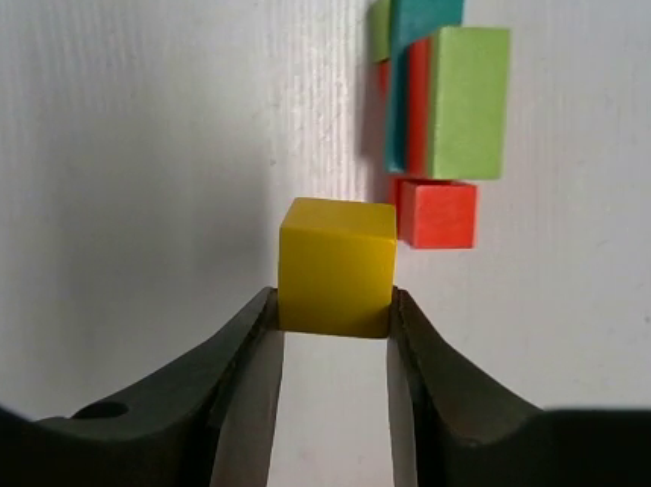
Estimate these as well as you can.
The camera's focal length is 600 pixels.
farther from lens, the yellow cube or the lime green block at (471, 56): the lime green block
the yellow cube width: 2.5 centimeters
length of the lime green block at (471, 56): 4.9 centimeters
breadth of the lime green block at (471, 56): 2.6 centimeters
